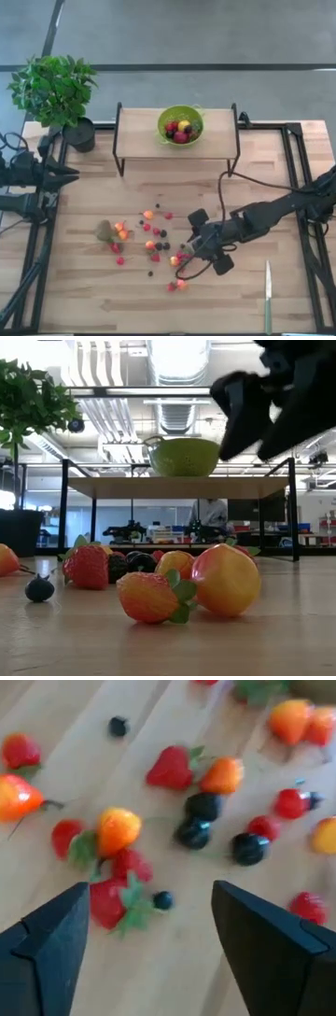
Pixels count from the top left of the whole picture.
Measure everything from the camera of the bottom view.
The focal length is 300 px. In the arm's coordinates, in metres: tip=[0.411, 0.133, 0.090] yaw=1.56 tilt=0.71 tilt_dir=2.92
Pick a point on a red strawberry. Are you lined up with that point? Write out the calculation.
Red strawberry: at (111, 904)
Spot straight below the gripper: (125, 920)
Offset right in the picture ≈ -0.009 m
Offset up in the picture ≈ 0.008 m
Picture right, in the arm's axes = (cos(yaw), sin(yaw)) = (cos(1.56), sin(1.56)) = (0.011, 1.000)
Picture up, in the arm's axes = (-sin(yaw), cos(yaw)) = (-1.000, 0.011)
Move = offset right · picture right + offset up · picture up = -0.009 · (0.011, 1.000) + 0.008 · (-1.000, 0.011) = (-0.008, -0.009) m
New position = tip + move = (0.411, 0.133) + (-0.008, -0.009) = (0.403, 0.124) m
Distance to move = √((-0.008)² + (-0.009)²) = 0.012 m
Lined up (within 0.02 m)? 0.012 < 0.02, so yes
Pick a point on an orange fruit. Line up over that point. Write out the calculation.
Orange fruit: at (118, 828)
Spot straight below the gripper: (125, 920)
Offset right in the picture ≈ -0.006 m
Offset up in the picture ≈ 0.057 m
Picture right, in the arm's axes = (cos(yaw), sin(yaw)) = (cos(1.56), sin(1.56)) = (0.011, 1.000)
Picture up, in the arm's axes = (-sin(yaw), cos(yaw)) = (-1.000, 0.011)
Move = offset right · picture right + offset up · picture up = -0.006 · (0.011, 1.000) + 0.057 · (-1.000, 0.011) = (-0.057, -0.005) m
New position = tip + move = (0.411, 0.133) + (-0.057, -0.005) = (0.354, 0.128) m
Distance to move = √((-0.057)² + (-0.005)²) = 0.057 m
Already lined up (within 0.02 m)? 0.057 ≥ 0.02, so no
